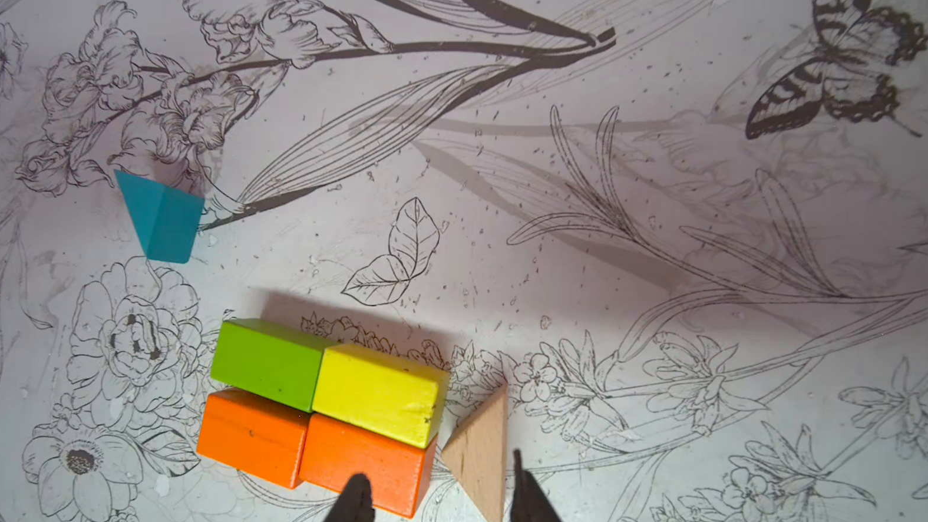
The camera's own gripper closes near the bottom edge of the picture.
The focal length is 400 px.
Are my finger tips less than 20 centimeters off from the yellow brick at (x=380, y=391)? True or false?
true
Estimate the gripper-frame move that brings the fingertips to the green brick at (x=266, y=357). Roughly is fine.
left by 9 centimeters, then down by 4 centimeters, then forward by 10 centimeters
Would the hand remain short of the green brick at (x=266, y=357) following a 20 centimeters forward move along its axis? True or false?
false
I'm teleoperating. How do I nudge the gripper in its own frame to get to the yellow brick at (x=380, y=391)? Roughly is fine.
left by 3 centimeters, then down by 4 centimeters, then forward by 8 centimeters
